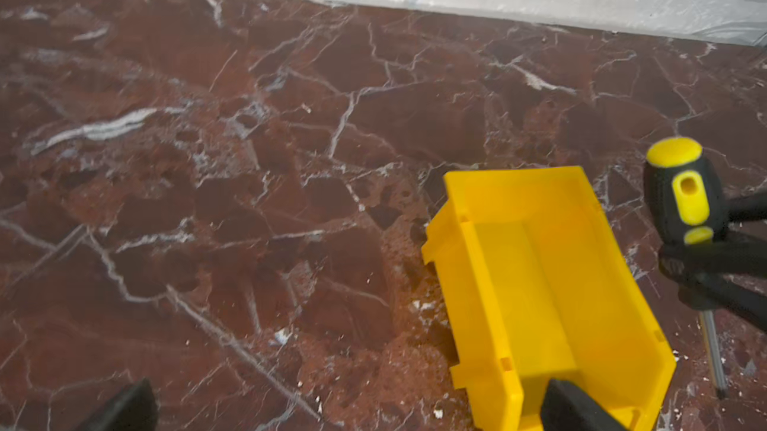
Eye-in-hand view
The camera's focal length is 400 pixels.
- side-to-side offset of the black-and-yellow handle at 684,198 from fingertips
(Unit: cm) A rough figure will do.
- 14 cm to the right
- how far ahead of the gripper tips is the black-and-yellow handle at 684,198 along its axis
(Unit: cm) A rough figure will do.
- 8 cm
